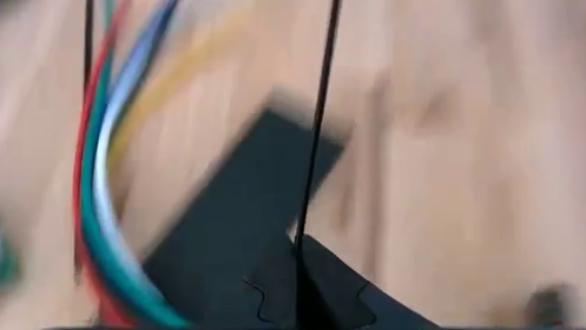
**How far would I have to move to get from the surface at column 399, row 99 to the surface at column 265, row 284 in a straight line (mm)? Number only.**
182

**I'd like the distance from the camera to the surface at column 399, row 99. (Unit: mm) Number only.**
230

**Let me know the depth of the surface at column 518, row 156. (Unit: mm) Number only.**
215

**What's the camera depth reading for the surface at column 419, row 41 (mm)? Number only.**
252

